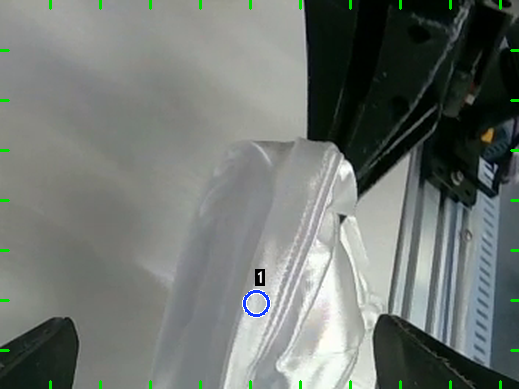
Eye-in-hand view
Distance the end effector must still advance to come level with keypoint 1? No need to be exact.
3 cm

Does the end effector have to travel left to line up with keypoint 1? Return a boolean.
False

